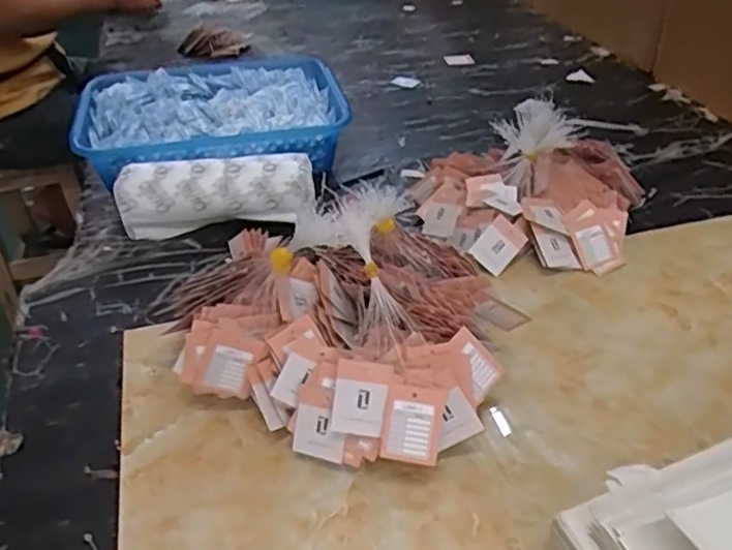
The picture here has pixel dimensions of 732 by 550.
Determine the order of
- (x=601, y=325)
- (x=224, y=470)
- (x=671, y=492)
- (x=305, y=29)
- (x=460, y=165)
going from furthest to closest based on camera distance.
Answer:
(x=305, y=29) > (x=460, y=165) > (x=601, y=325) > (x=224, y=470) > (x=671, y=492)

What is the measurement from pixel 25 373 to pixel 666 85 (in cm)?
97.1

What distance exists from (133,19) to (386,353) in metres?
1.220

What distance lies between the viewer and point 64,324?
615mm

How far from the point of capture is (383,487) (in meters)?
0.455

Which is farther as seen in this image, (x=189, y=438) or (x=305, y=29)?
(x=305, y=29)

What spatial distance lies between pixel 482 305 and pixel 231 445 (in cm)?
22.2

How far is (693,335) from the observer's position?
1.846 ft

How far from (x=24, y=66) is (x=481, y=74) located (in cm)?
87.7

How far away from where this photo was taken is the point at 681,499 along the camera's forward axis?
1.188 feet

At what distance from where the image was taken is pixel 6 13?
122.6cm

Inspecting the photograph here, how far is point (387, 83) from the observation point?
107.3 centimetres

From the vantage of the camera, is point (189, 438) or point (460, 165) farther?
point (460, 165)

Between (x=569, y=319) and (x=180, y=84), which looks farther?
(x=180, y=84)

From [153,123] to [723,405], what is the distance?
2.256ft

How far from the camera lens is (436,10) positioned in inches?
54.17

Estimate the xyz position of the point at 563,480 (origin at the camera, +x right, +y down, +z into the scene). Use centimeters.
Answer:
(13.8, 14.3, 45.1)

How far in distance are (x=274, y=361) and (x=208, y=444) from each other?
79 millimetres

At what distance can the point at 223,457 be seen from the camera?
1.552 feet

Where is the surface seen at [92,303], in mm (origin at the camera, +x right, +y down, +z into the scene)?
(-268, 28, 635)

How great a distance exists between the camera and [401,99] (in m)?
1.021

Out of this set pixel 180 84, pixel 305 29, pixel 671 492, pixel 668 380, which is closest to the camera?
pixel 671 492

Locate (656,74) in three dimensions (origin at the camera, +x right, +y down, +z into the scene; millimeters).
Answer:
(480, -331, 1071)
